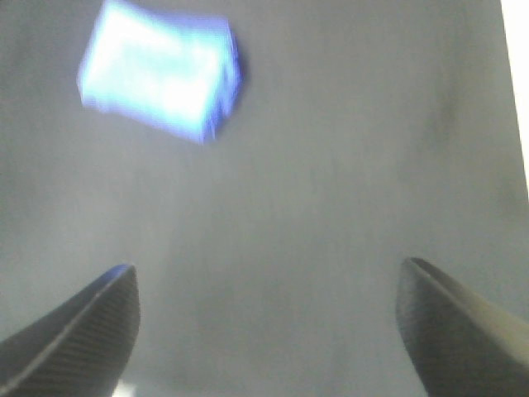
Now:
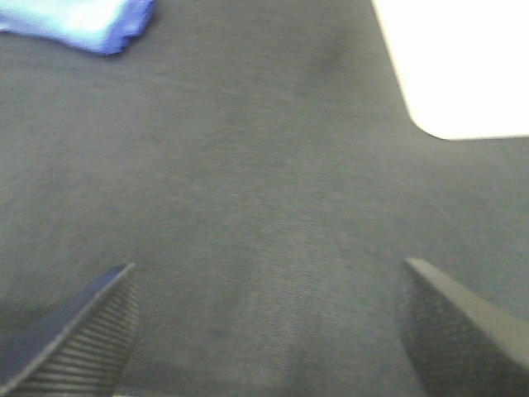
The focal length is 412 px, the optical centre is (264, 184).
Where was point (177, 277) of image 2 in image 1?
[289, 367]
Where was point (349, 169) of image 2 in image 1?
[455, 272]
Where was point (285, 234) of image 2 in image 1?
[385, 338]
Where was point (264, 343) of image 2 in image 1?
out of view
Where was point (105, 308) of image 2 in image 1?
on the gripper
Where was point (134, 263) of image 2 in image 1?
[254, 350]
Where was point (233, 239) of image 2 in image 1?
[336, 337]
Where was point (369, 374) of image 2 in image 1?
out of view
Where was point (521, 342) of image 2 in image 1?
on the gripper
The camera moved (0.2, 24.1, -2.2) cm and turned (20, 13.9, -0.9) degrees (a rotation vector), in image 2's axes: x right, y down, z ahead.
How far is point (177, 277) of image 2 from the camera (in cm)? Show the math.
Same point in image 1: (289, 367)
Lens distortion: small
Corrected for the turn = (289, 367) rotated by (-20, -13.9, 0.9) degrees = (175, 587)
Disparity in y = 587 − 277 = 310 px
Pixels from centre = 587 − 184 = 403 px
Depth = (focal length × move down − pixels from centre × move ahead) ÷ disparity = (412 × 24.1 − 403 × (-2.2)) ÷ 310 = (9929.2 − (-886.6)) ÷ 310 = 10815.8 ÷ 310 = 34.9 cm
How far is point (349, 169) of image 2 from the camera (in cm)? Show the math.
Same point in image 1: (455, 272)
Lens distortion: small
Corrected for the turn = (455, 272) rotated by (-20, -13.9, 0.9) degrees = (359, 430)
Disparity in y = 430 − 169 = 261 px
Pixels from centre = 430 − 184 = 246 px
Depth = (focal length × move down − pixels from centre × move ahead) ÷ disparity = (412 × 24.1 − 246 × (-2.2)) ÷ 261 = (9929.2 − (-541.2)) ÷ 261 = 10470.4 ÷ 261 = 40.1 cm
